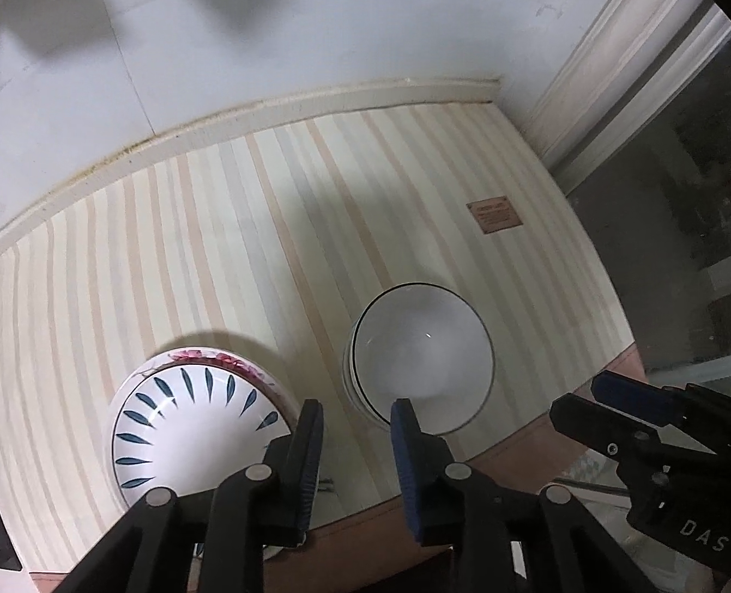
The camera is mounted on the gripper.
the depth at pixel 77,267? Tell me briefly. Roughly 29.4 cm from the viewpoint.
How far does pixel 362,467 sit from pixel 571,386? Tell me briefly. Just about 27.4 cm.
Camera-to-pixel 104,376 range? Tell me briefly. 26.8 cm.
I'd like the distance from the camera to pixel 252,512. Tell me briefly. About 6.0 cm.
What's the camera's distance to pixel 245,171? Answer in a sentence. Its depth is about 36.2 cm.
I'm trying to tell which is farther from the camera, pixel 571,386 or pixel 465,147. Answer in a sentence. That would be pixel 465,147.
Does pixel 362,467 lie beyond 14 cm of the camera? Yep.
